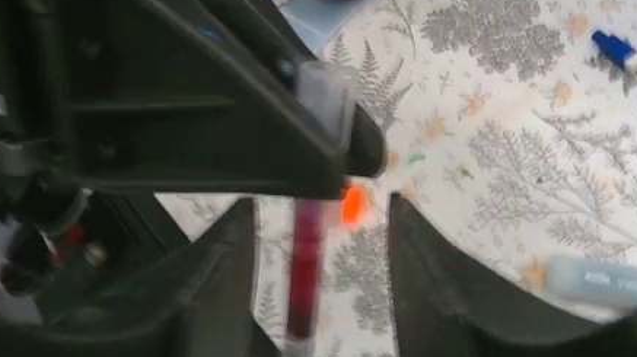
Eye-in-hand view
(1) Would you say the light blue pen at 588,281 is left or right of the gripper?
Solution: Right, I think.
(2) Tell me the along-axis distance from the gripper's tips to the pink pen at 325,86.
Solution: It's 2.7 centimeters.
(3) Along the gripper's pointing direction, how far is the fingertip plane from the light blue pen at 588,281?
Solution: That'd be 6.7 centimeters.
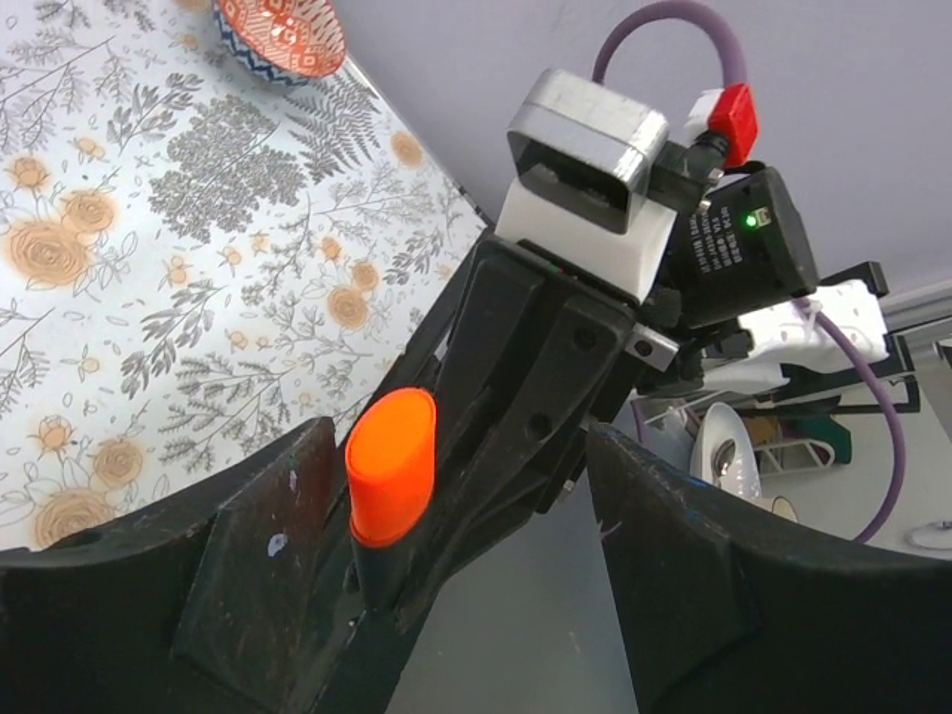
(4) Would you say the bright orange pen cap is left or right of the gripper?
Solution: Left, I think.
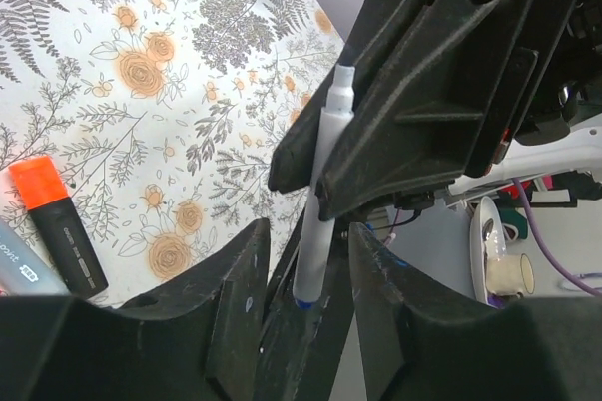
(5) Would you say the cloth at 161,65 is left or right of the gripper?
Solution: Left, I think.
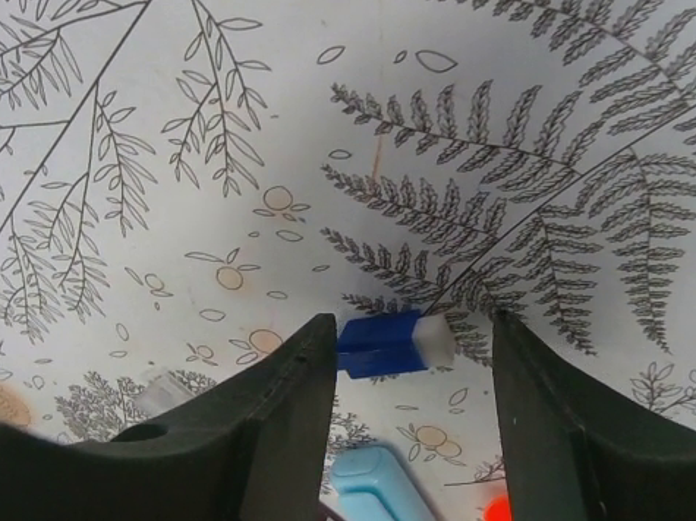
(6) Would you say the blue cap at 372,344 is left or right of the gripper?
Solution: Left, I think.
